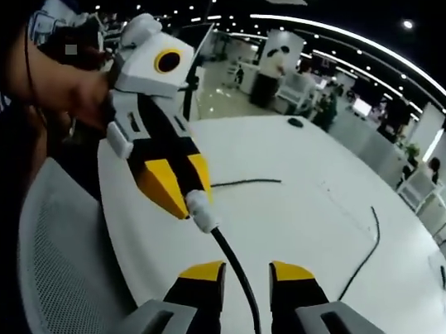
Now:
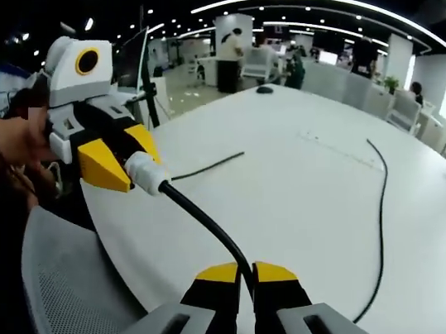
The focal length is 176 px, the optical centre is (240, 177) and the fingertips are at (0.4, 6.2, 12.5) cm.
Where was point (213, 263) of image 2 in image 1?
[198, 262]
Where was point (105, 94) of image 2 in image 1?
[171, 97]
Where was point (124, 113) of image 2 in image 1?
[189, 131]
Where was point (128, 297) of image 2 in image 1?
[117, 276]
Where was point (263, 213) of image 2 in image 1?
[264, 243]
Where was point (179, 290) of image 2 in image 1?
[168, 286]
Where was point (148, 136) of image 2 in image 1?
[205, 169]
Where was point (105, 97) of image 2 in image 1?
[170, 100]
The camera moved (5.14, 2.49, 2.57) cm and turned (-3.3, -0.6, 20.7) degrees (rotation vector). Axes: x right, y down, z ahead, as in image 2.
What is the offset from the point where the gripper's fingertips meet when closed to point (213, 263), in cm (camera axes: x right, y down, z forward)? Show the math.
Match in image 1: (198, 262)
Lens distortion: too large to triangulate
Depth ≈ 24.0 cm
Right of the camera ≈ -4.1 cm
Down from the camera ≈ 12.9 cm
From the fingertips = (right, down, depth) − fingertips = (-4.1, 12.9, 24.0) − (0.4, 6.2, 12.5) = (-4.5, 6.7, 11.5) cm
Would closing now pinch that exact spot? no
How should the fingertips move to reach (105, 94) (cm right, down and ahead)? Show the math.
Match in image 1: (171, 97)
Lens distortion: too large to triangulate
Depth ≈ 13.6 cm
Right of the camera ≈ -15.1 cm
Down from the camera ≈ -9.3 cm
From the fingertips = (right, down, depth) − fingertips = (-15.1, -9.3, 13.6) − (0.4, 6.2, 12.5) = (-15.5, -15.5, 1.1) cm
Would closing now pinch that exact spot? no
